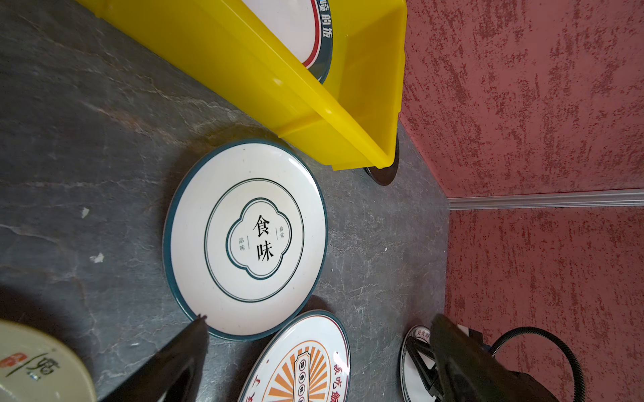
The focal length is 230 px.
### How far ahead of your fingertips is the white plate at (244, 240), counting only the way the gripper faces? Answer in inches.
The axial distance from the jaws to the white plate at (244, 240) is 4.8 in.

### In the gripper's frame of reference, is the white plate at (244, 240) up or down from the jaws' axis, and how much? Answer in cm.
The up/down move of the end effector in its own frame that lines it up with the white plate at (244, 240) is 4.5 cm down.

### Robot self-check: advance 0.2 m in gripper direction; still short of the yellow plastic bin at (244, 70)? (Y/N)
N

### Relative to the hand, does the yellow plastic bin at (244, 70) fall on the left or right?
For alignment with the yellow plastic bin at (244, 70), the direction of travel is left.

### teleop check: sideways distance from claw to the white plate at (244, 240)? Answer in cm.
Measured sideways from the fingers, the position of the white plate at (244, 240) is 7.2 cm left.

